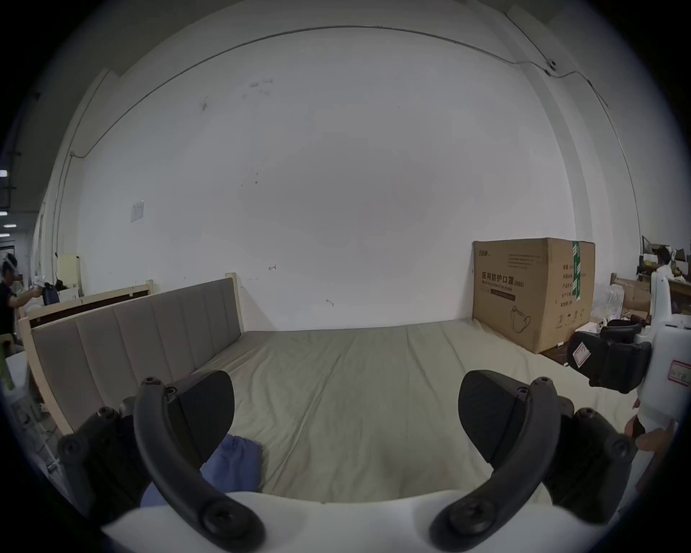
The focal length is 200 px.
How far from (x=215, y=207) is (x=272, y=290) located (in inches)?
27.27

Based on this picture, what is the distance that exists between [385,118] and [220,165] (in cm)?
114.8

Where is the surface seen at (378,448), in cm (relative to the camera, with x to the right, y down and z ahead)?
(7.4, 39.3, 36.0)

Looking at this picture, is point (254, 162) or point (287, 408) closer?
point (287, 408)

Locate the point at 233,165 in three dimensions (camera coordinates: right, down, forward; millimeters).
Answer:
(-751, -748, 1106)

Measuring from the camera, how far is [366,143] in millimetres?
1082

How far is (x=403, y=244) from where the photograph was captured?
1.150 m

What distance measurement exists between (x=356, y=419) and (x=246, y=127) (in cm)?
171.0

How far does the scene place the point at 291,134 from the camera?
1.080m

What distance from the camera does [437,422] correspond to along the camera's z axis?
0.412 m

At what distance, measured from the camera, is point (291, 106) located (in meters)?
1.053

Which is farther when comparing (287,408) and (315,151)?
(315,151)

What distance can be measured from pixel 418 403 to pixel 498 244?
897mm

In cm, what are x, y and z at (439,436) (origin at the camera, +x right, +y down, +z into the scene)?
(22.6, 38.4, 36.2)

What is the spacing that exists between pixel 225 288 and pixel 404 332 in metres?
1.029

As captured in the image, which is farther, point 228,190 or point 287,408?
point 228,190

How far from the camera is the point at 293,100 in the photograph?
3.435 feet

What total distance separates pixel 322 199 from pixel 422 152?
70.2 cm

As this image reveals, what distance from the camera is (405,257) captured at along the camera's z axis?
1.158 metres

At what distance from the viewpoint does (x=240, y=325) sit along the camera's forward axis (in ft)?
3.830

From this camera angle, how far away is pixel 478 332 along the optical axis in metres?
0.926
